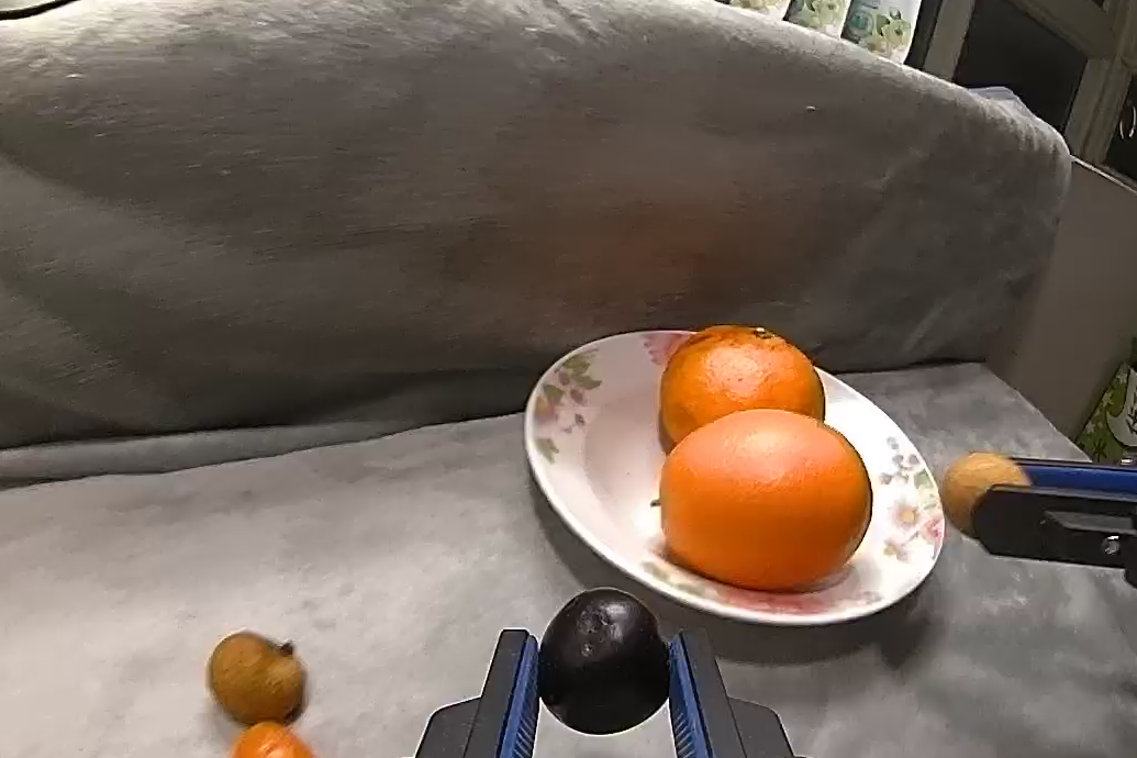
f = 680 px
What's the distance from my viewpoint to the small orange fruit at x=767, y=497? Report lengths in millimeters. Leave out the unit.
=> 210
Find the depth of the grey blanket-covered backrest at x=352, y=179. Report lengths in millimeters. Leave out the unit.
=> 202
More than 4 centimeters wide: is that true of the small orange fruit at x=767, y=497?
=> yes
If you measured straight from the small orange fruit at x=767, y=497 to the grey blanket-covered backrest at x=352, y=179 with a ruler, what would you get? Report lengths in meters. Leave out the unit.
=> 0.174
